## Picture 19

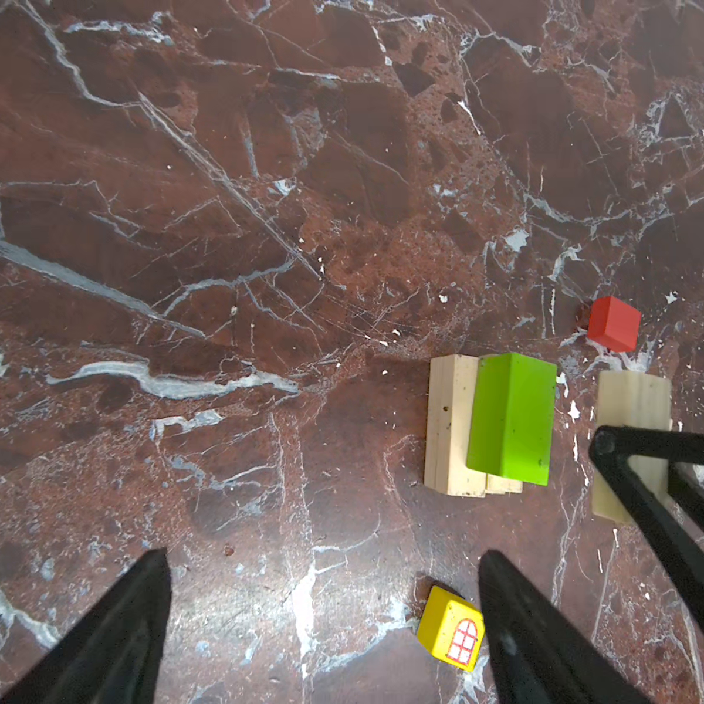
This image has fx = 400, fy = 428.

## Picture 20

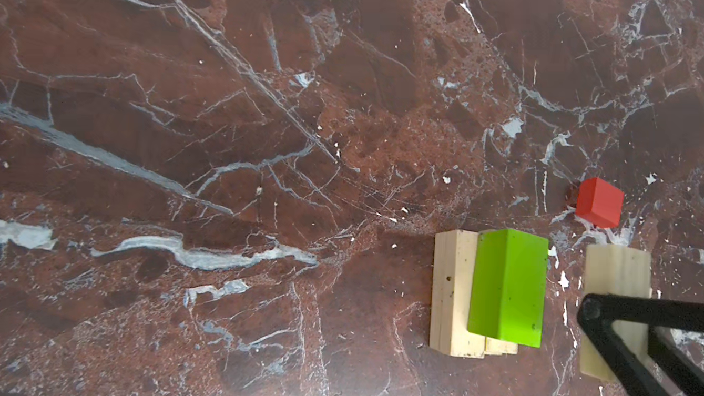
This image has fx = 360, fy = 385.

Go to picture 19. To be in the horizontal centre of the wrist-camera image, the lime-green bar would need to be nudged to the left.
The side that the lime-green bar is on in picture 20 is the right.
